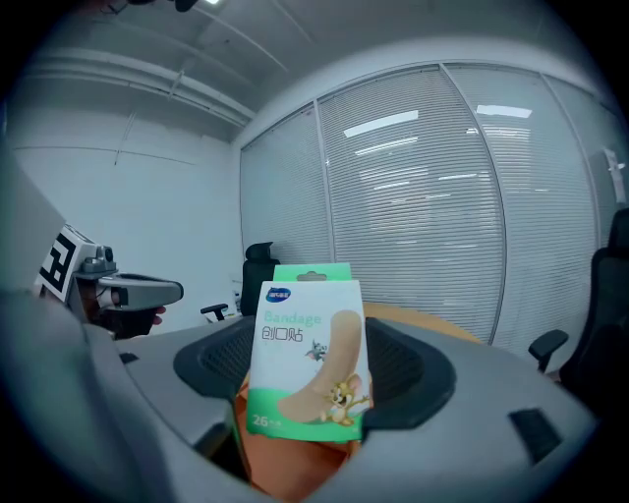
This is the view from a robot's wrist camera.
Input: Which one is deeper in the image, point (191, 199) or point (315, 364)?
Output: Point (191, 199).
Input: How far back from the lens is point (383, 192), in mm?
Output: Around 847 mm.
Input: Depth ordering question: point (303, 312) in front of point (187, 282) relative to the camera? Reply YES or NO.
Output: YES.
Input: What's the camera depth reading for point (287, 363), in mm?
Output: Around 66 mm.
